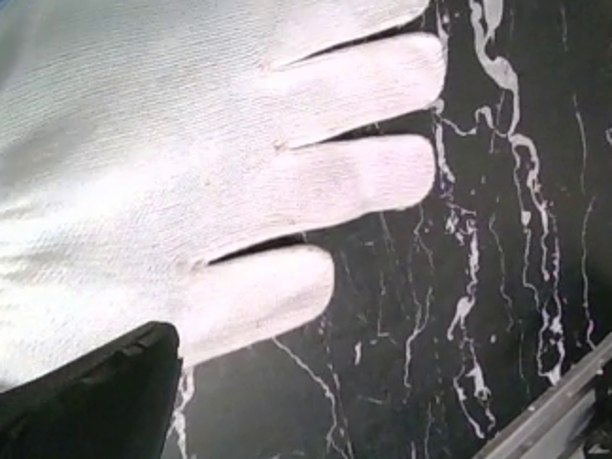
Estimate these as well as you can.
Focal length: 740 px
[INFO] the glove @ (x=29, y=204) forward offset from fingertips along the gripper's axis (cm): 5
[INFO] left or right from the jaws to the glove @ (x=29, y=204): left
